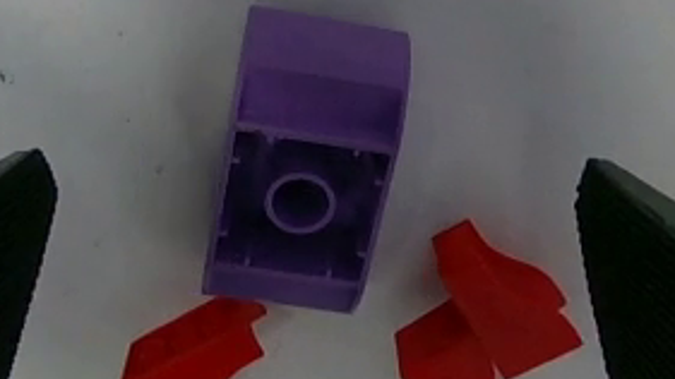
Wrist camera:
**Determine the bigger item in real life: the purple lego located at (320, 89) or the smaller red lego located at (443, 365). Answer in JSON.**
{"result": "purple lego"}

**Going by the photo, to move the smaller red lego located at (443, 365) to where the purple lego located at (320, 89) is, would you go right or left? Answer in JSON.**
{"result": "left"}

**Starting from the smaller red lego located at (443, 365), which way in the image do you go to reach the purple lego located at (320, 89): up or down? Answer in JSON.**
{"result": "up"}

